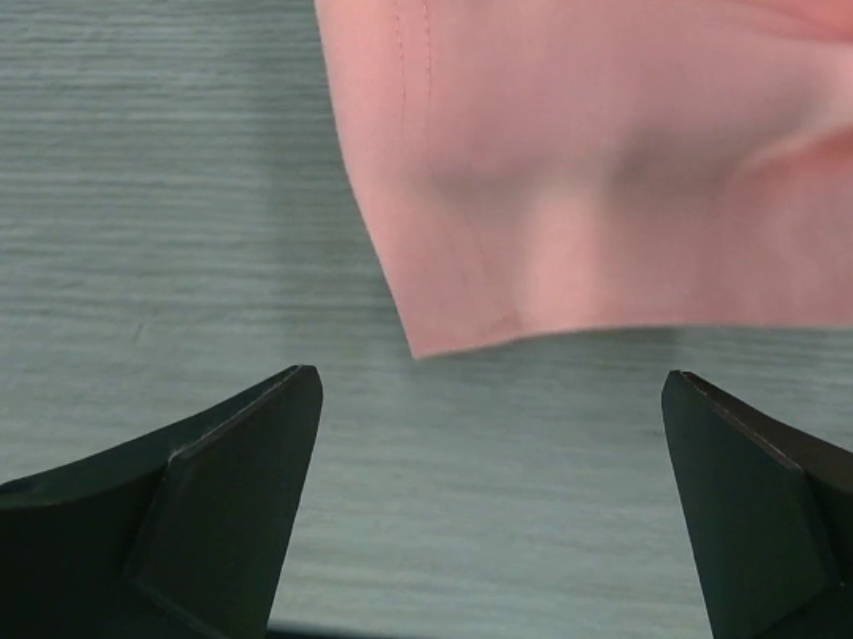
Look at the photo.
Prompt: Does reaching the pink cloth at (603, 132) mean moving the hand left or right?
Response: right

Prompt: Distance of the pink cloth at (603, 132) from the lens?
Response: approximately 5.6in

